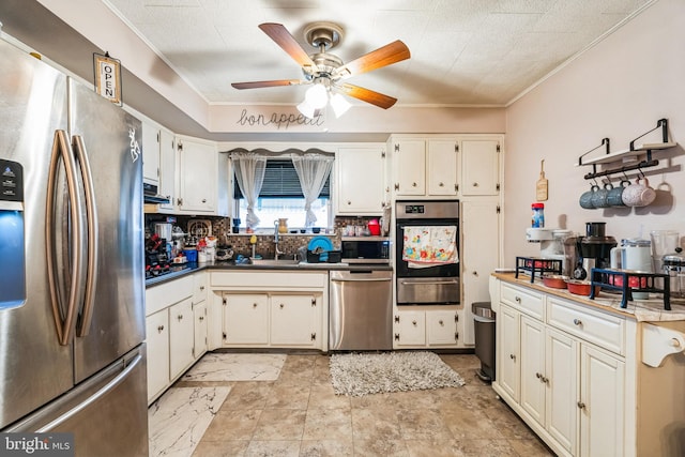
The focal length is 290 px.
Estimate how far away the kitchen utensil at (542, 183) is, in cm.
243.8
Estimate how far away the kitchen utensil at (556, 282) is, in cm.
168.4
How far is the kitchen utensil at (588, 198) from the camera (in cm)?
187.4
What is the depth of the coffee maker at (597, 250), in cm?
170.7
